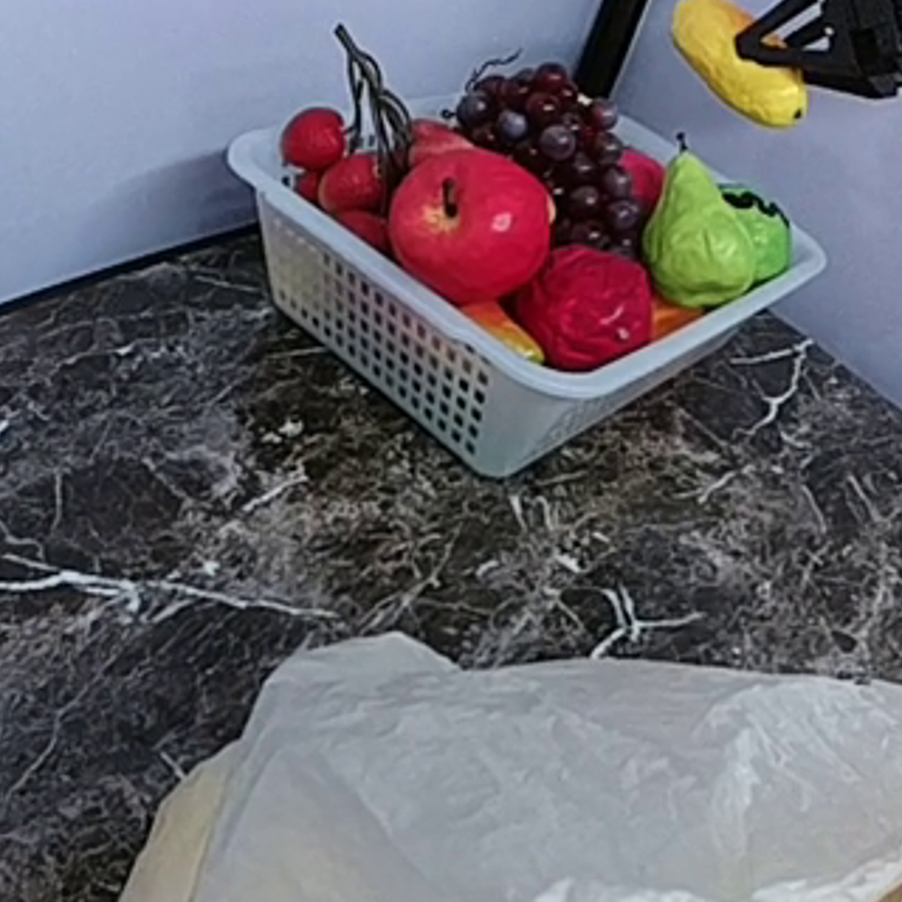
Operator: Which one, the green pear located at <694, 238> or the red apple located at <469, 218>, is not the leftmost of the two?
Robot: the green pear
Operator: Would light from a torch held at the green pear located at <694, 238> have to travel left or right across the picture to reach the red apple located at <469, 218>?
Robot: left
